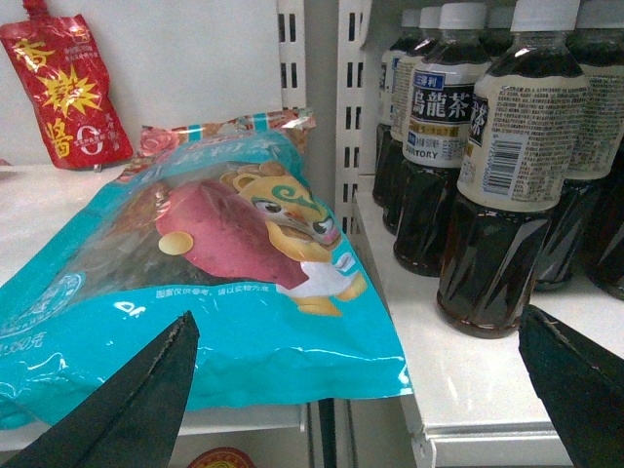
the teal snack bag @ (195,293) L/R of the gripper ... left
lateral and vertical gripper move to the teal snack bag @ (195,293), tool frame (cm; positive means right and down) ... -7, 5
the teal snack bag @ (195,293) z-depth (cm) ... 19
